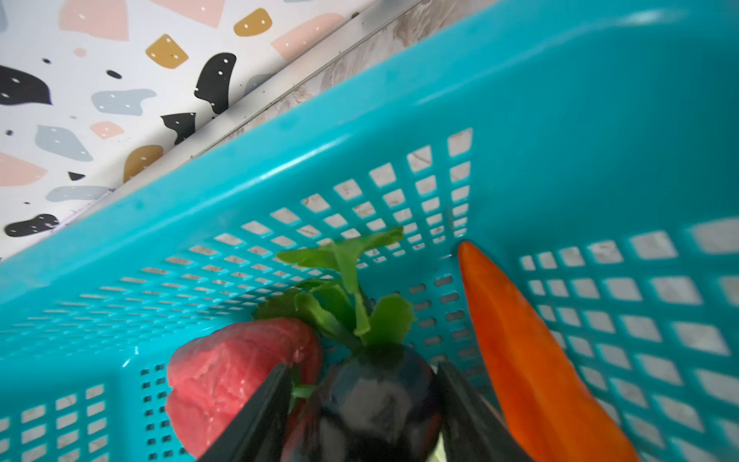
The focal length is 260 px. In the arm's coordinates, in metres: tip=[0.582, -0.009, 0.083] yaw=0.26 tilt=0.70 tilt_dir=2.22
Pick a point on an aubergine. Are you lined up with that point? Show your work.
Aubergine: pixel (370, 416)
Going straight down, the gripper lands at: (361, 376)
Error right in the picture ≈ 0.010 m
Error up in the picture ≈ -0.002 m
Picture right, in the arm's axes = (cos(yaw), sin(yaw)) = (cos(0.26), sin(0.26)) = (0.966, 0.257)
Picture up, in the arm's axes = (-sin(yaw), cos(yaw)) = (-0.257, 0.966)
Move = error right × picture right + error up × picture up = 0.010 × (0.966, 0.257) + (-0.002) × (-0.257, 0.966) = (0.010, 0.001) m
Goal = tip + move = (0.582, -0.009) + (0.010, 0.001) = (0.592, -0.008) m
Length of the move = √(0.010² + 0.001²) = 0.010 m
Lined up (within 0.02 m)? 0.010 < 0.02, so yes
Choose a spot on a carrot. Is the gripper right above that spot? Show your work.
Carrot: pixel (560, 426)
Going straight down, the gripper lands at: (361, 376)
Error right in the picture ≈ 0.065 m
Error up in the picture ≈ -0.012 m
Picture right, in the arm's axes = (cos(yaw), sin(yaw)) = (cos(0.26), sin(0.26)) = (0.966, 0.257)
Picture up, in the arm's axes = (-sin(yaw), cos(yaw)) = (-0.257, 0.966)
Move = error right × picture right + error up × picture up = 0.065 × (0.966, 0.257) + (-0.012) × (-0.257, 0.966) = (0.066, 0.005) m
Goal = tip + move = (0.582, -0.009) + (0.066, 0.005) = (0.648, -0.004) m
Length of the move = √(0.066² + 0.005²) = 0.066 m
Lined up (within 0.02 m)? 0.066 ≥ 0.02, so no
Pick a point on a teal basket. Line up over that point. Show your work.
Teal basket: pixel (596, 215)
Going straight down, the gripper lands at: (361, 376)
Error right in the picture ≈ 0.076 m
Error up in the picture ≈ 0.050 m
Picture right, in the arm's axes = (cos(yaw), sin(yaw)) = (cos(0.26), sin(0.26)) = (0.966, 0.257)
Picture up, in the arm's axes = (-sin(yaw), cos(yaw)) = (-0.257, 0.966)
Move = error right × picture right + error up × picture up = 0.076 × (0.966, 0.257) + 0.050 × (-0.257, 0.966) = (0.061, 0.068) m
Goal = tip + move = (0.582, -0.009) + (0.061, 0.068) = (0.643, 0.059) m
Length of the move = √(0.061² + 0.068²) = 0.091 m
Lined up already (within 0.02 m)? 0.091 ≥ 0.02, so no
